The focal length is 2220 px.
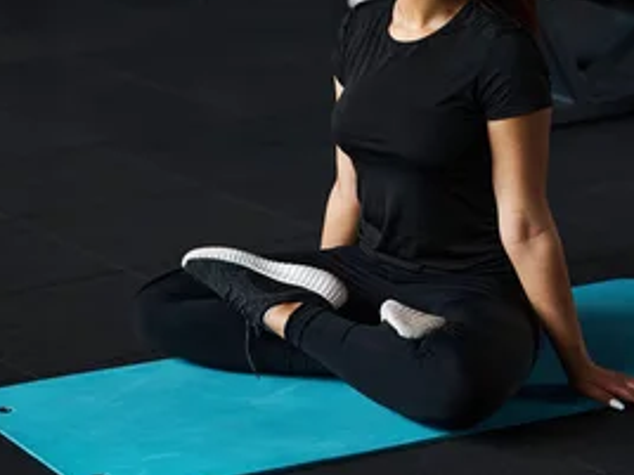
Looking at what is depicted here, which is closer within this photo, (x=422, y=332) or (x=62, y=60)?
(x=422, y=332)

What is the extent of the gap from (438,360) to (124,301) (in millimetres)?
787

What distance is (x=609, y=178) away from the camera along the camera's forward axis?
169 inches

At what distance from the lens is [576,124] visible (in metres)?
4.67

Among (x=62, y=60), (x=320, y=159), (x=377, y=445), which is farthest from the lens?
(x=62, y=60)

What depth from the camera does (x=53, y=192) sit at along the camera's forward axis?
416cm

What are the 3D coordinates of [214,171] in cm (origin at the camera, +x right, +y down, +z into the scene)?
(-20, -13, 430)

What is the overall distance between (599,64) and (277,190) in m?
1.00

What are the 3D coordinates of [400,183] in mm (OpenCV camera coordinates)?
(118, -76, 3105)

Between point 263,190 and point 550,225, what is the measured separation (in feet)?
4.02

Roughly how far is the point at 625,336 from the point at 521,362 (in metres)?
0.43

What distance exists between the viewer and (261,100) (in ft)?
16.0

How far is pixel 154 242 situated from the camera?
386 centimetres

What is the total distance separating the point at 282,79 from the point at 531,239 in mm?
2119

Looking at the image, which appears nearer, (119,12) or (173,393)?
(173,393)

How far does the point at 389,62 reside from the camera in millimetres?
3104

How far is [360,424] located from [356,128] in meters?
0.42

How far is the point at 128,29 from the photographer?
556 cm

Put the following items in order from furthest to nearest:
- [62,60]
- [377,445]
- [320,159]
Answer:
[62,60]
[320,159]
[377,445]

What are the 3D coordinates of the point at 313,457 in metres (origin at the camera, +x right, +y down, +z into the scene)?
(0.00, 0.29, 2.91)

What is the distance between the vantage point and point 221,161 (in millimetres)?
4365

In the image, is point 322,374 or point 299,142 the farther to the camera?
point 299,142

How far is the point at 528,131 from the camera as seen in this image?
2.99 meters
